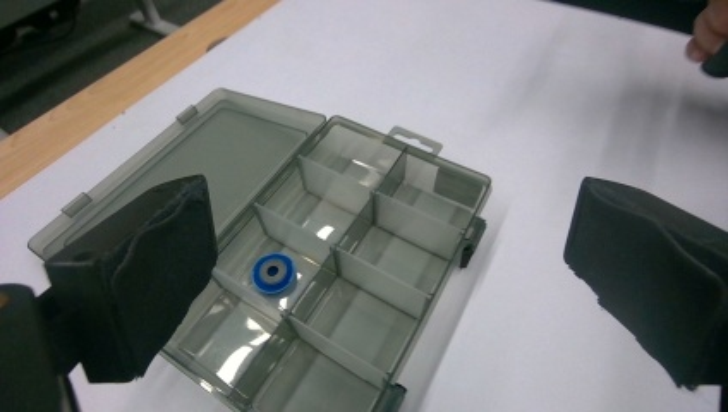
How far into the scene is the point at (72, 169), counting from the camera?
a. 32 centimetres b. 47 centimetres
a.

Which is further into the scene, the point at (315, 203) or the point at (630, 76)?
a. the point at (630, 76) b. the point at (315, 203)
a.

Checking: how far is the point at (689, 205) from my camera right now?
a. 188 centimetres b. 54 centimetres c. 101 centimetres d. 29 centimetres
d.

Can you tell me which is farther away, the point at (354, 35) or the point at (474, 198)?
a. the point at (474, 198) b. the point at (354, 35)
b.

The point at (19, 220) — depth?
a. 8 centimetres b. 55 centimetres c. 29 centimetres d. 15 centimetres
c.

